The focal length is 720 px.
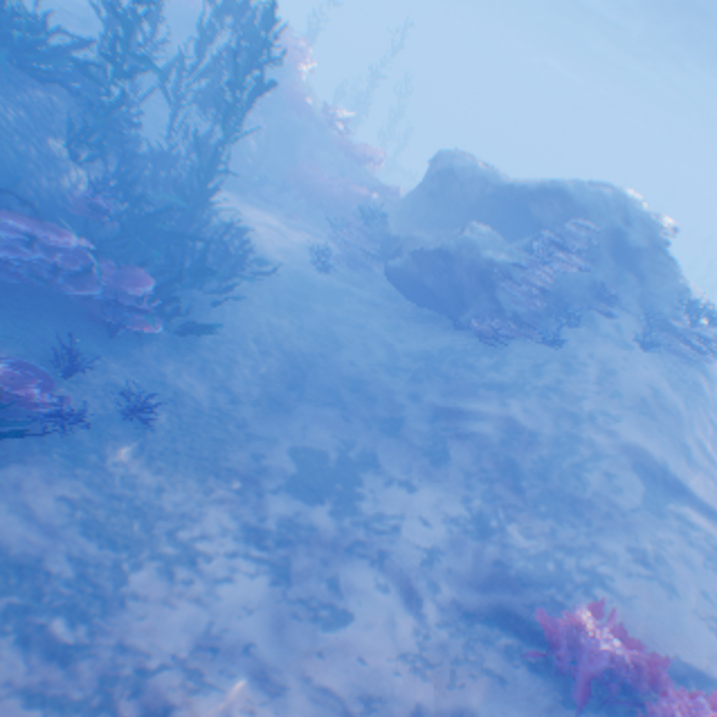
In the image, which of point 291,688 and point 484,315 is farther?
point 484,315

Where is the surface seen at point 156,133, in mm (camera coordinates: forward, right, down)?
(20108, -5245, -5929)

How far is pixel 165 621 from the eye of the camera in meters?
7.77

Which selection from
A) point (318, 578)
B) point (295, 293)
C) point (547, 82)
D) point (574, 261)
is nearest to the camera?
point (318, 578)

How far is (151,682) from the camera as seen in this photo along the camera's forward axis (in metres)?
7.20

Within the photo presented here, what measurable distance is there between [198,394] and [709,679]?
787cm

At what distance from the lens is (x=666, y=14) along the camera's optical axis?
3151 centimetres

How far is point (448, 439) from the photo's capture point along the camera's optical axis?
11230 mm

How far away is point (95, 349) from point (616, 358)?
8.88 meters

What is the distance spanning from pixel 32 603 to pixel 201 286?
21.8ft

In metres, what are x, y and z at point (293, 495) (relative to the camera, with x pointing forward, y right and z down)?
(9.64, -0.82, 1.84)

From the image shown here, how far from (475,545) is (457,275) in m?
6.13

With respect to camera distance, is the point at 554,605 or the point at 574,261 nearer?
the point at 554,605

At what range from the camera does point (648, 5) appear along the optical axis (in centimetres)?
3171

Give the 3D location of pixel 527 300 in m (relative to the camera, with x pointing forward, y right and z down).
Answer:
(13.28, 3.21, -1.07)

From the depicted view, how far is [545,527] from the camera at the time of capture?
33.4 ft

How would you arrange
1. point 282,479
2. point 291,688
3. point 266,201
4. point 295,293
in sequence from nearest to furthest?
point 291,688
point 282,479
point 295,293
point 266,201

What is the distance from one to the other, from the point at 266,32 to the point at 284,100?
1074 cm

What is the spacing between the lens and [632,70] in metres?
47.1

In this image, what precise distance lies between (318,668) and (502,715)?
2083mm

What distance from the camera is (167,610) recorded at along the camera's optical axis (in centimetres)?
787

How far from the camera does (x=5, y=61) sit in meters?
10.8

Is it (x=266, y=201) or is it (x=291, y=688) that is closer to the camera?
(x=291, y=688)
